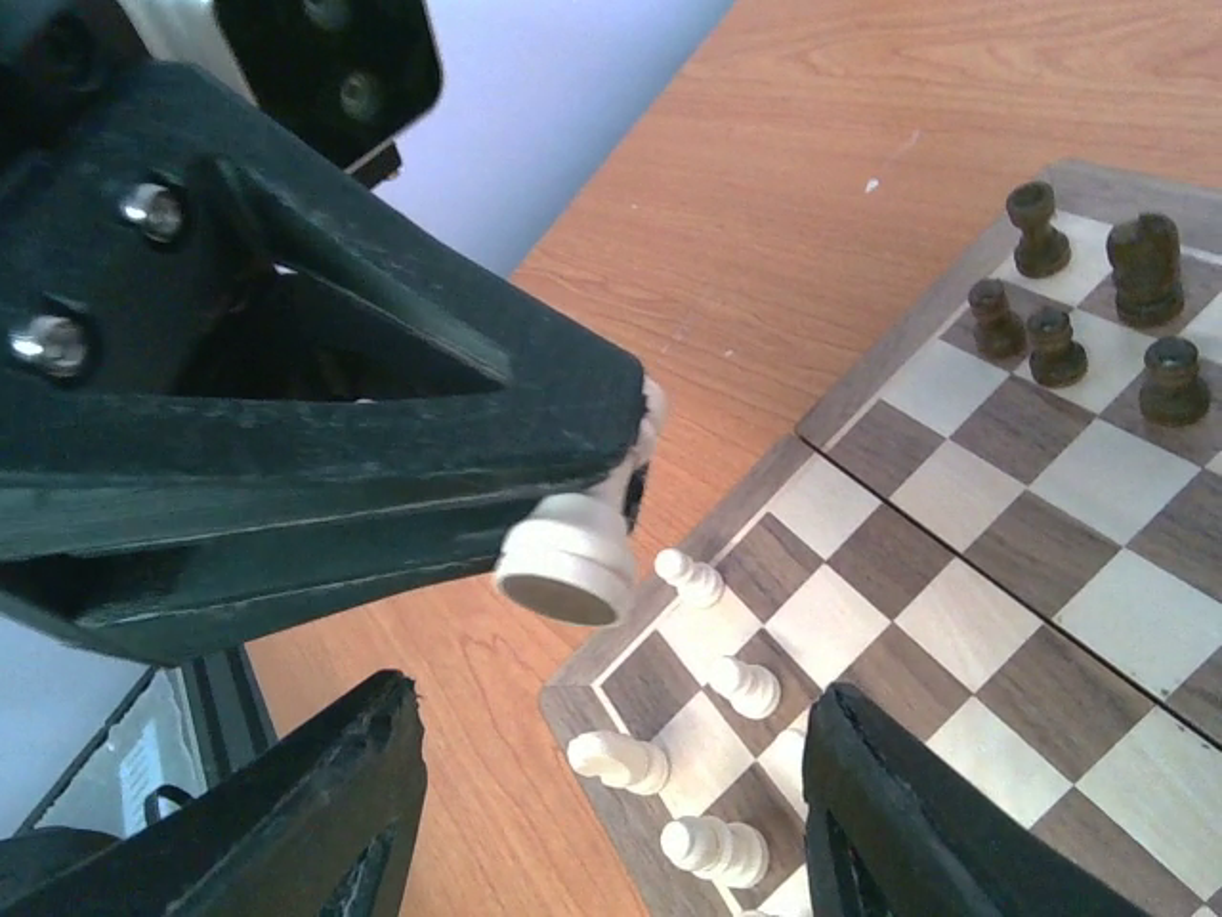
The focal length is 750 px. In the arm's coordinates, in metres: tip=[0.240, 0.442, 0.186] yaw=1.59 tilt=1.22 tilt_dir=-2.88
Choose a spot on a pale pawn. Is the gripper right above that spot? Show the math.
Pale pawn: at (625, 763)
Spot straight below the gripper: (935, 871)
Error right in the picture: about -0.077 m
Error up in the picture: about 0.032 m
Picture right, in the arm's axes = (cos(yaw), sin(yaw)) = (cos(1.59), sin(1.59)) = (-0.019, 1.000)
Picture up, in the arm's axes = (-sin(yaw), cos(yaw)) = (-1.000, -0.019)
Move = error right * picture right + error up * picture up = -0.077 * (-0.019, 1.000) + 0.032 * (-1.000, -0.019) = (-0.031, -0.078) m
New position = tip + move = (0.240, 0.442) + (-0.031, -0.078) = (0.209, 0.364) m
Length of the move = sqrt((-0.031)^2 + (-0.078)^2) = 0.084 m
Lined up (within 0.02 m)? 0.084 >= 0.02, so no
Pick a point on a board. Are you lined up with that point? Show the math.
Board: at (936, 549)
Spot straight below the gripper: (935, 871)
Error right in the picture: about 0.023 m
Error up in the picture: about 0.087 m
Picture right, in the arm's axes = (cos(yaw), sin(yaw)) = (cos(1.59), sin(1.59)) = (-0.019, 1.000)
Picture up, in the arm's axes = (-sin(yaw), cos(yaw)) = (-1.000, -0.019)
Move = error right * picture right + error up * picture up = 0.023 * (-0.019, 1.000) + 0.087 * (-1.000, -0.019) = (-0.087, 0.021) m
New position = tip + move = (0.240, 0.442) + (-0.087, 0.021) = (0.153, 0.463) m
Length of the move = sqrt((-0.087)^2 + 0.021^2) = 0.089 m
Lined up (within 0.02 m)? 0.089 >= 0.02, so no
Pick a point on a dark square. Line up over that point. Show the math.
Dark square: at (888, 562)
Spot straight below the gripper: (935, 871)
Error right in the picture: about 0.008 m, after correcting for the viewing angle (in raw pixels, the point is left of the landing spot)
Error up in the picture: about 0.086 m
Picture right, in the arm's axes = (cos(yaw), sin(yaw)) = (cos(1.59), sin(1.59)) = (-0.019, 1.000)
Picture up, in the arm's axes = (-sin(yaw), cos(yaw)) = (-1.000, -0.019)
Move = error right * picture right + error up * picture up = 0.008 * (-0.019, 1.000) + 0.086 * (-1.000, -0.019) = (-0.086, 0.006) m
New position = tip + move = (0.240, 0.442) + (-0.086, 0.006) = (0.154, 0.448) m
Length of the move = sqrt((-0.086)^2 + 0.006^2) = 0.086 m
Lined up to begin with (within 0.02 m)? 0.086 >= 0.02, so no
